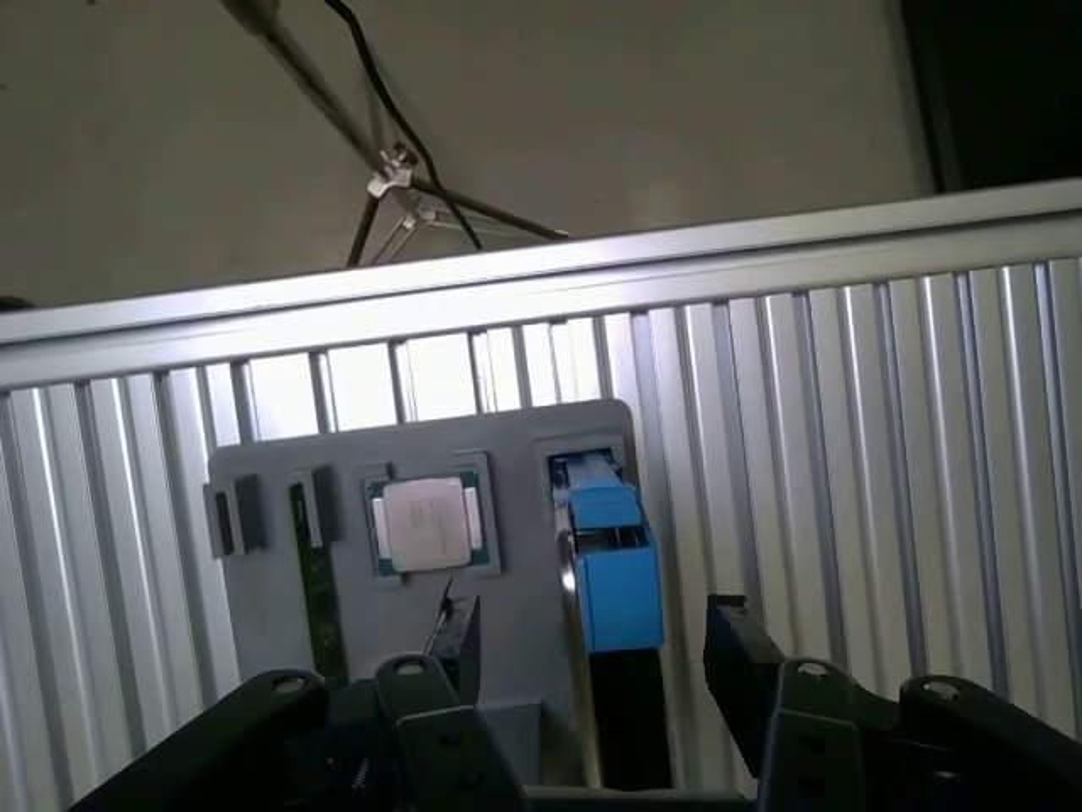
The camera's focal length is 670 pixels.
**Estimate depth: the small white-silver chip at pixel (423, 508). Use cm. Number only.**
31.7

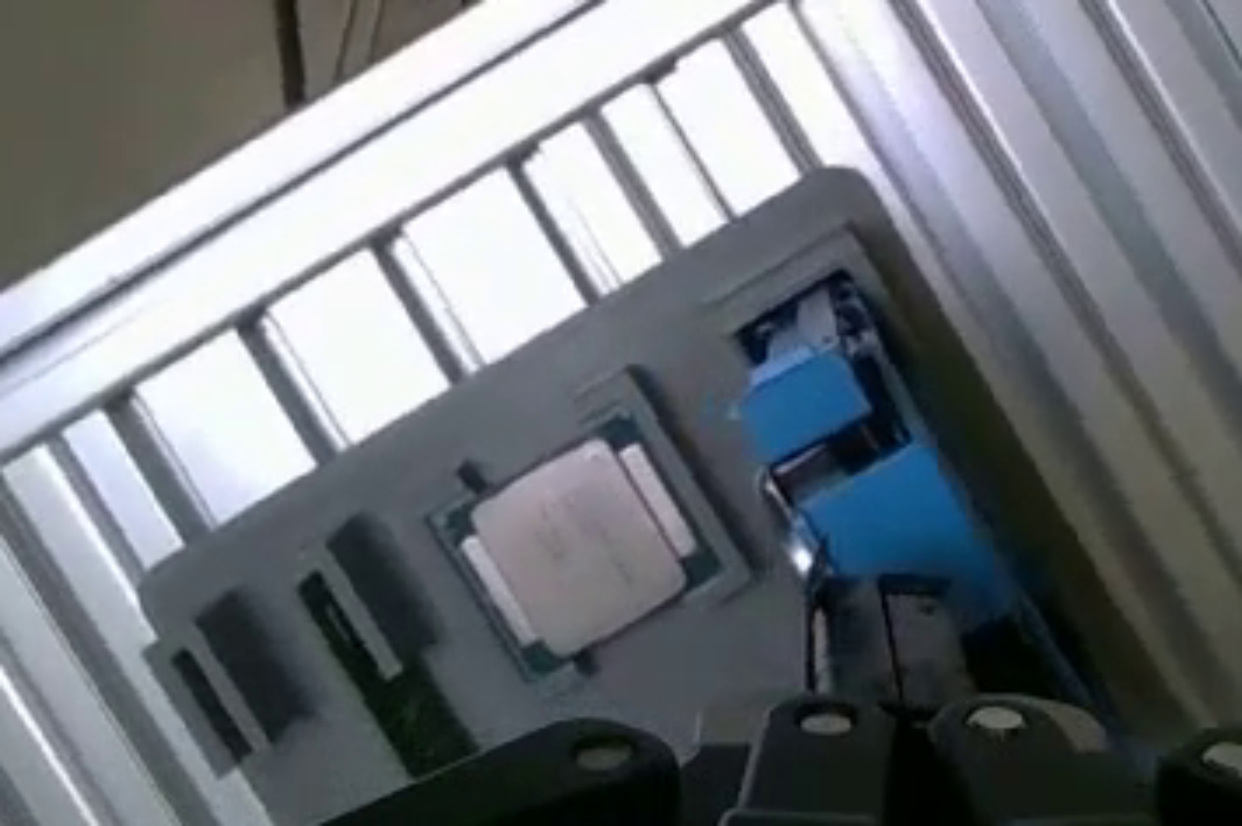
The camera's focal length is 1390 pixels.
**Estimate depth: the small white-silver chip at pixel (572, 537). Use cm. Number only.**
32.8

